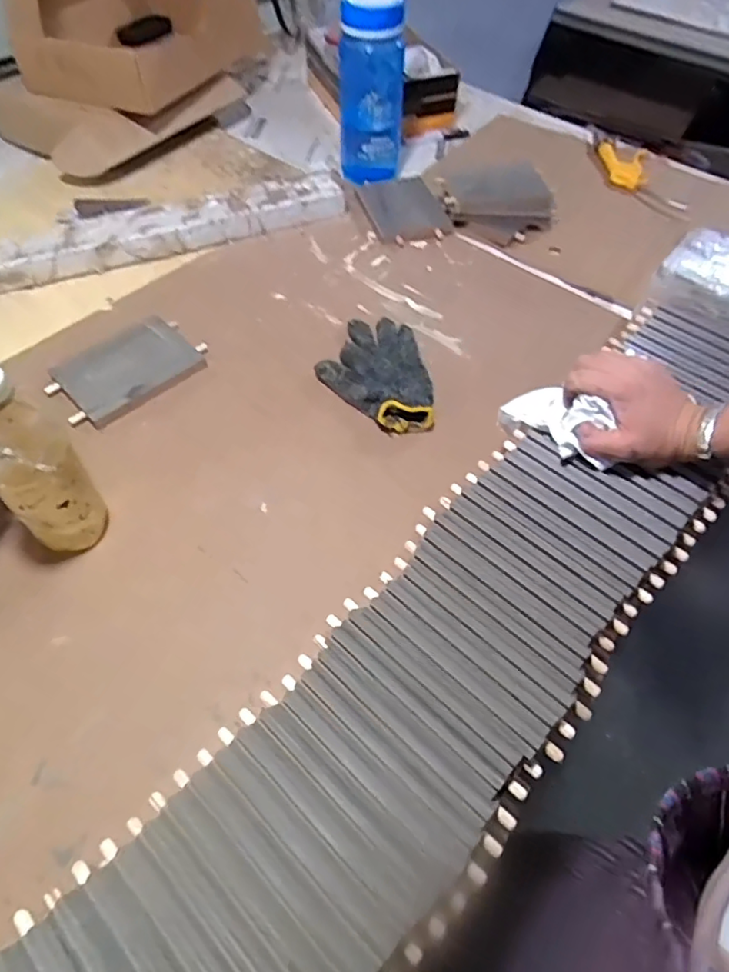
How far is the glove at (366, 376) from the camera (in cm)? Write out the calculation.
Edges: (316, 377), (430, 377)
Actual size ≈ 14.1 cm
Size in the image = 430 − 316 = 114 px
Focal length ≈ 580 px
Depth = focal length × actual size ÷ size in the image = 580 × 14.1 ÷ 114 = 71.7 cm
